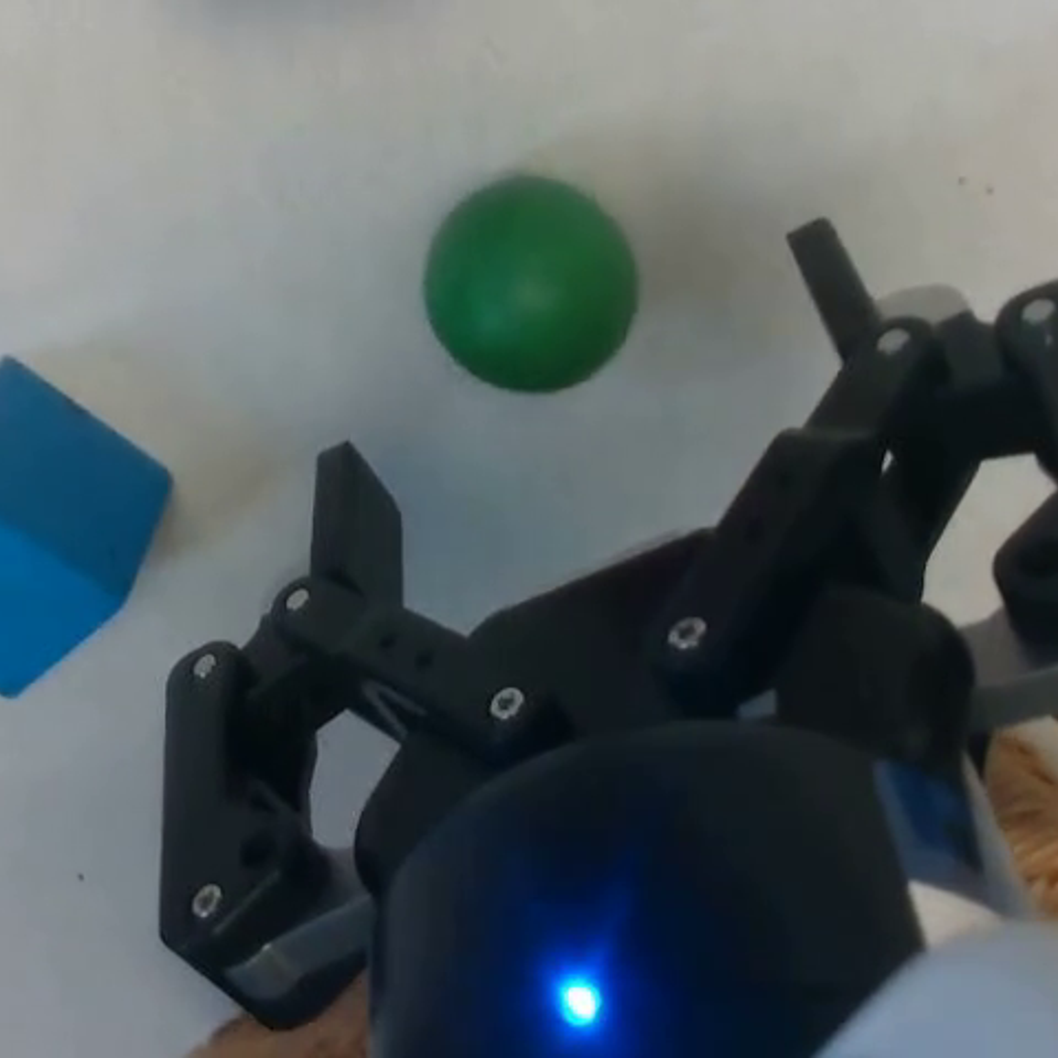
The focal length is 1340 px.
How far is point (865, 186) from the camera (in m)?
0.279
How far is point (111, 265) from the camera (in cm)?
30.3
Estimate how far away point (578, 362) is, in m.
0.264
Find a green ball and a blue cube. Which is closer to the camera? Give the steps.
Green ball: at (532, 283), depth: about 25.2 cm
Blue cube: at (5, 530), depth: about 29.1 cm
Compare the depths: 25.2 < 29.1
Closer to the camera: green ball
